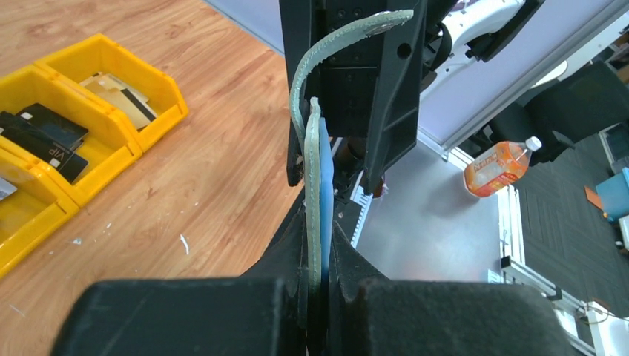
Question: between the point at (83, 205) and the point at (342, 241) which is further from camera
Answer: the point at (83, 205)

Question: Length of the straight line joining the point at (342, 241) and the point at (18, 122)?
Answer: 54 centimetres

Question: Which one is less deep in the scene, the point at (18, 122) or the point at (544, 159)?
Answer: the point at (18, 122)

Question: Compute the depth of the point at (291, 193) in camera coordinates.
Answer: 62 centimetres

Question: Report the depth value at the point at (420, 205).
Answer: 77 centimetres

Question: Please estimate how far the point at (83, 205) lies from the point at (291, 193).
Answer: 33 centimetres

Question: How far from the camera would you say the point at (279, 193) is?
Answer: 61 centimetres

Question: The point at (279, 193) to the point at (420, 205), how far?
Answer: 36 centimetres

